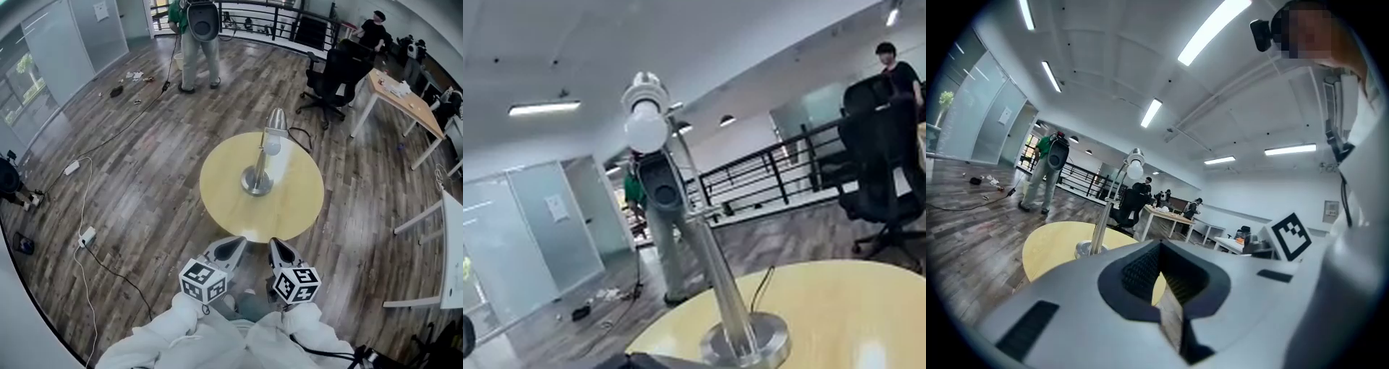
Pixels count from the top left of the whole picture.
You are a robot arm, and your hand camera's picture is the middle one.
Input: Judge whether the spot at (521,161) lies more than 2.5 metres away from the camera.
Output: yes
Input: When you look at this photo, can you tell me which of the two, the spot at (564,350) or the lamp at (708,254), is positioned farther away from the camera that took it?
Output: the spot at (564,350)
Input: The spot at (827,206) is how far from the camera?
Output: 3.63 metres
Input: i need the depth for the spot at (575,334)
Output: 2.30 metres
